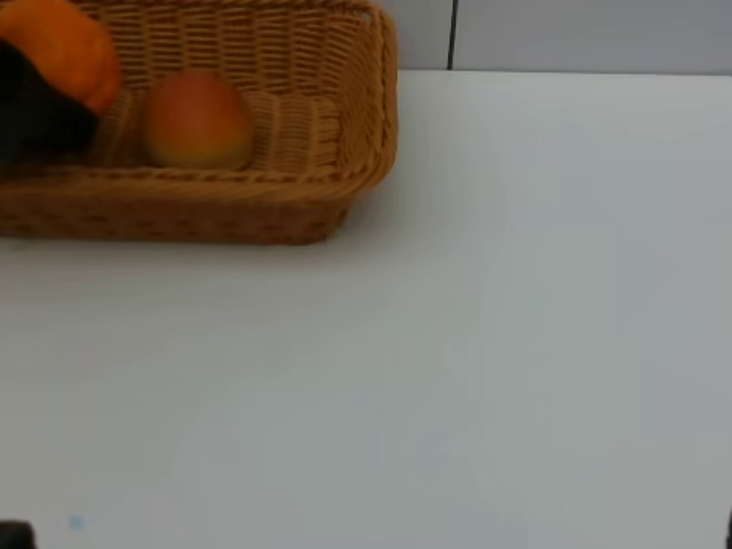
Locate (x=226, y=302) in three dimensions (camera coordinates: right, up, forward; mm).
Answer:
(-77, -15, 532)

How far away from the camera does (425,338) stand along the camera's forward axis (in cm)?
51.9

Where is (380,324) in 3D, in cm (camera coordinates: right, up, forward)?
(0.8, -2.7, 52.5)

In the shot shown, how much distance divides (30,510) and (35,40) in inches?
9.58

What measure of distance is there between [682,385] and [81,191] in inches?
12.92

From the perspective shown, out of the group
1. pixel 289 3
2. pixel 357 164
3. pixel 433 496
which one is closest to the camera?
pixel 433 496

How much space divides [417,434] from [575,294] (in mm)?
138

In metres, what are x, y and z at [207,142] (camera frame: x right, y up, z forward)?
(-0.092, 0.077, 0.563)

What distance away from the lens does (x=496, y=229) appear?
585 millimetres

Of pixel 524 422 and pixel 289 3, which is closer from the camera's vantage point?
pixel 524 422

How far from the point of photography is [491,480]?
0.455 metres

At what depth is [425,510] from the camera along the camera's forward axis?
44.2 cm

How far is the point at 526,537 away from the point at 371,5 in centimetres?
35.7

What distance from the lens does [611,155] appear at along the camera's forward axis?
0.641 m

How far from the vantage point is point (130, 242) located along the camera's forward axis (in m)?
0.562

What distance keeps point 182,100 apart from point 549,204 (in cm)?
23.2

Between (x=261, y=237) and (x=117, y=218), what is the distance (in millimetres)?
81

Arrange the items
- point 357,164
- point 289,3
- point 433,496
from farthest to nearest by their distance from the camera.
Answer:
point 289,3
point 357,164
point 433,496

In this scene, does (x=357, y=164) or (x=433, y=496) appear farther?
(x=357, y=164)

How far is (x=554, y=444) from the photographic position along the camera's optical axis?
47.2 centimetres

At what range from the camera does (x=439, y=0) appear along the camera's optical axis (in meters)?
0.670

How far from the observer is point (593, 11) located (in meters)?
0.676
